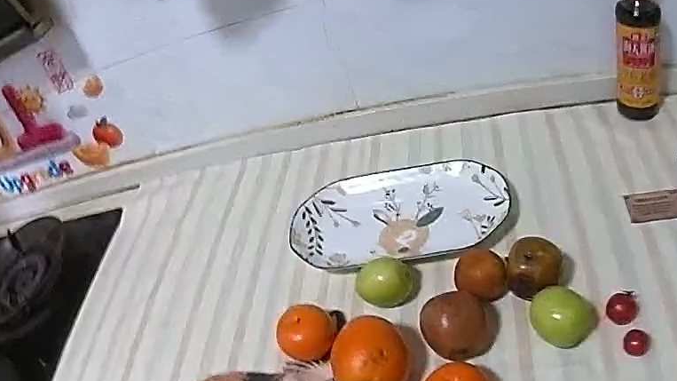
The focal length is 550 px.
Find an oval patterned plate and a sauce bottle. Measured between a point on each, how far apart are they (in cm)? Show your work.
Oval patterned plate: at (490, 200), depth: about 66.3 cm
Sauce bottle: at (639, 48), depth: about 64.6 cm
Offset in the image plane: about 28.6 cm
Depth offset = 66.3 - 64.6 = 1.7 cm
Distance = sqrt(offset in the image plane^2 + depth offset^2) = sqrt(28.6^2 + 1.7^2) = 28.7 cm
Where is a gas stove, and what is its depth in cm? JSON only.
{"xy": [9, 305], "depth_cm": 71.8}
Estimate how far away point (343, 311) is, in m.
0.61
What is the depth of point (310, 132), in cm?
83.1
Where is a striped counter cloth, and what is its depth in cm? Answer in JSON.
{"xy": [206, 253], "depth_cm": 72.9}
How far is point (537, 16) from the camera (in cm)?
69.6
